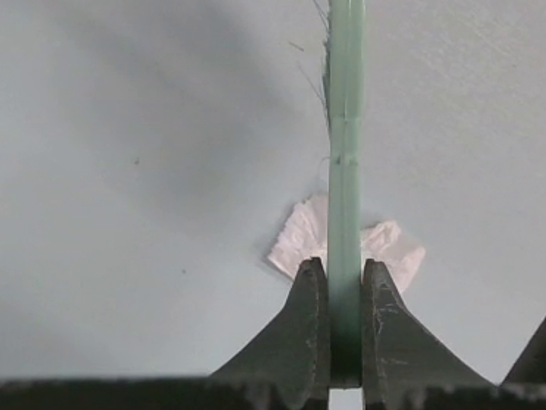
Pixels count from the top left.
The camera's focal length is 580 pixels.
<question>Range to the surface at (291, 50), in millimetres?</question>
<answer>I'd say 351 millimetres.</answer>
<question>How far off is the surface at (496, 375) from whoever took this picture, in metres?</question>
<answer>I'd estimate 0.370 metres.</answer>
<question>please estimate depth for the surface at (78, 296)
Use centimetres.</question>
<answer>About 36.1 centimetres.</answer>
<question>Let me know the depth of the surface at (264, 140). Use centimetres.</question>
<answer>Close to 35.5 centimetres.</answer>
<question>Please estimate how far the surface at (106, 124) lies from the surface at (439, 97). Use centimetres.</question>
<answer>It's about 20.3 centimetres.</answer>
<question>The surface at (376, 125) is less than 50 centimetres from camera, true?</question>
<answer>Yes</answer>
